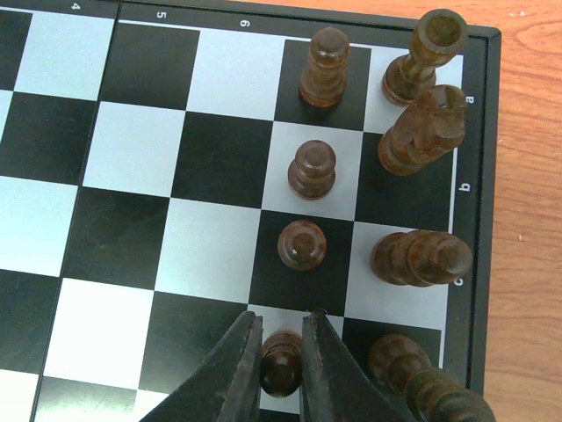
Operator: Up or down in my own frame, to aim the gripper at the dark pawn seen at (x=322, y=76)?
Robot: Up.
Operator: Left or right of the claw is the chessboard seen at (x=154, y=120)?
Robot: Left.
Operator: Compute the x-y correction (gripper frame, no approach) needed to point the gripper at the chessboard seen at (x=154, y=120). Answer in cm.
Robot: Left: 4.7 cm / up: 4.7 cm.
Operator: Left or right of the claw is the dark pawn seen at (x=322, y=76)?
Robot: Right.
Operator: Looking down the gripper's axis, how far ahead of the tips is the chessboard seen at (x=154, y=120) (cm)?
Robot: 5.2 cm.
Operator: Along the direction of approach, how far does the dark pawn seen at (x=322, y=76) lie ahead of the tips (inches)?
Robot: 1.7 in.
